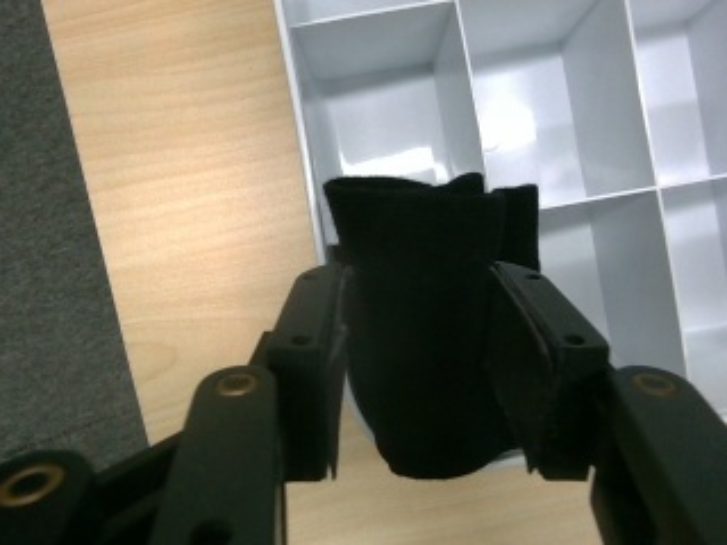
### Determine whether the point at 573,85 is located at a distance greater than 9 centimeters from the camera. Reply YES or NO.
YES

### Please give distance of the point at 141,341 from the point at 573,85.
Approximately 22.9 centimeters

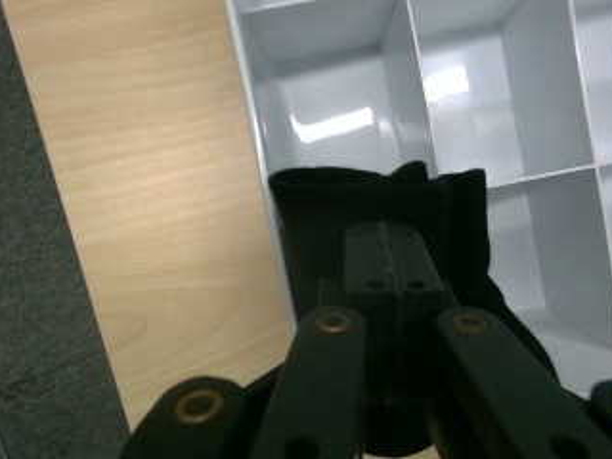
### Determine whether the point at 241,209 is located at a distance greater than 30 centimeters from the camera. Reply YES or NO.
NO

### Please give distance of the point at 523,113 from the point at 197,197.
Approximately 16.3 centimeters

